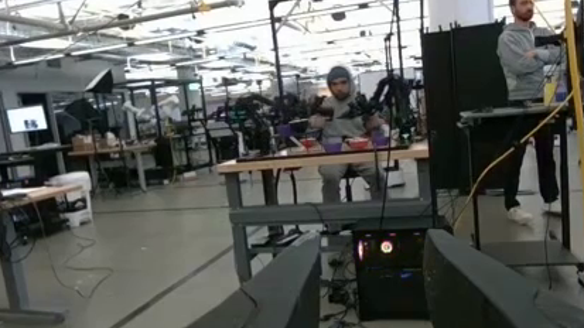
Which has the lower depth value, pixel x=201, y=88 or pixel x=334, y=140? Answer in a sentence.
In the comparison between pixel x=201, y=88 and pixel x=334, y=140, the closer to the camera is pixel x=334, y=140.
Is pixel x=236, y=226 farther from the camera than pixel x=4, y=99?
No.
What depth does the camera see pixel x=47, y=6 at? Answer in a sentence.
Relative to the camera, pixel x=47, y=6 sits at a depth of 539 cm.
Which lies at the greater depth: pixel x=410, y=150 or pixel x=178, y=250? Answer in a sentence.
Of pixel x=410, y=150 and pixel x=178, y=250, the more remote from the camera is pixel x=178, y=250.
